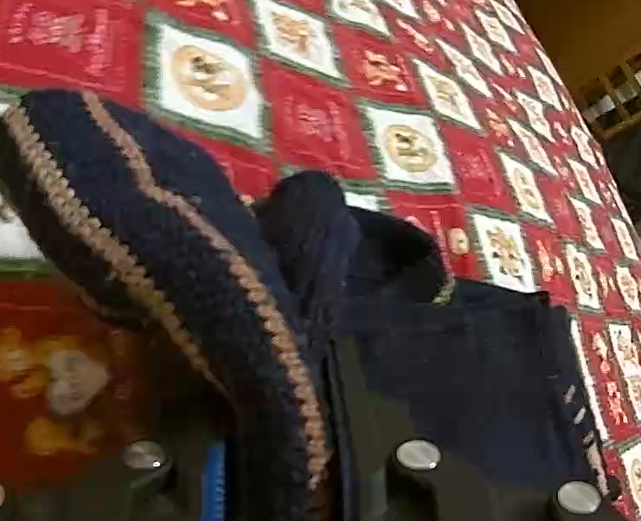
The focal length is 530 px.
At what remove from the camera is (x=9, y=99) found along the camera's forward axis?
8.11 inches

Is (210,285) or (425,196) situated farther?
(425,196)

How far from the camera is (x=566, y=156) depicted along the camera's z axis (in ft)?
2.459

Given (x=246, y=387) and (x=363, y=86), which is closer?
(x=246, y=387)

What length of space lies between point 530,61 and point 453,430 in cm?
77.1

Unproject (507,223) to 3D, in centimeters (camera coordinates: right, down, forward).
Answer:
(17.7, -3.3, 47.9)

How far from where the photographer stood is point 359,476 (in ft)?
0.254

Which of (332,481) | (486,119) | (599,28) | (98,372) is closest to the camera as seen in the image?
(332,481)

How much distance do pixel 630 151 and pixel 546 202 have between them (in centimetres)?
180.8

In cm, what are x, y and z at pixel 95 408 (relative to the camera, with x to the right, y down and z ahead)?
(-8.6, 5.9, 18.8)

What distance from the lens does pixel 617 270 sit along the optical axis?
2.245 feet

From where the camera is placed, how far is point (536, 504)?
0.073m

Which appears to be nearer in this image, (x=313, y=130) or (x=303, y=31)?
(x=313, y=130)

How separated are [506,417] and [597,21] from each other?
100.52 inches

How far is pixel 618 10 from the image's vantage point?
81.58 inches

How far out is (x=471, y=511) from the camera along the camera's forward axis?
0.068 metres

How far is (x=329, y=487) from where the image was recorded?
85 mm

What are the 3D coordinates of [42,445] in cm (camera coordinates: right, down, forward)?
(-10.0, 7.0, 16.8)

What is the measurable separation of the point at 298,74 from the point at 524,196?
289mm

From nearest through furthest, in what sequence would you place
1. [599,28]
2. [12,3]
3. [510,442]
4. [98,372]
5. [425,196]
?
[98,372] < [12,3] < [510,442] < [425,196] < [599,28]

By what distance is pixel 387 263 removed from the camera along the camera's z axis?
32.8 cm

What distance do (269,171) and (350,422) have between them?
0.792 feet

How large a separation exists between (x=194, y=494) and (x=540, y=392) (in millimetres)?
352
